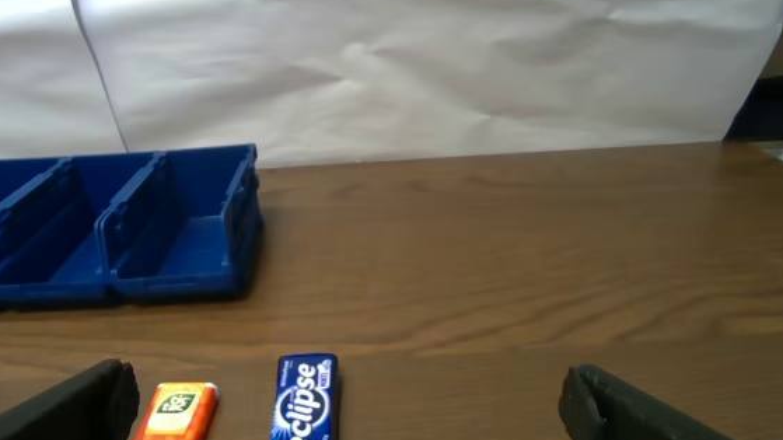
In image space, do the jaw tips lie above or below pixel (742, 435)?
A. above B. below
A
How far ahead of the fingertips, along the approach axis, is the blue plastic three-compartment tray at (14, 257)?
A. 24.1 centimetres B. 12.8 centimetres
A
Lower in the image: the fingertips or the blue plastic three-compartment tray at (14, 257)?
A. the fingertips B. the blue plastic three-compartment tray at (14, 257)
A
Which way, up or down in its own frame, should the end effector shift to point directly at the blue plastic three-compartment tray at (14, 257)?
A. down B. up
A
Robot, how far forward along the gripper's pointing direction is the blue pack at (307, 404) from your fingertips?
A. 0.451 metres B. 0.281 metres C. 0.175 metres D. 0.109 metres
D
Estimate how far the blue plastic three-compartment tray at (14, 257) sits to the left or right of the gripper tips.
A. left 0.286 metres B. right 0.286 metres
A
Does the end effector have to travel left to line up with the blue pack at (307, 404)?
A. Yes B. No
A
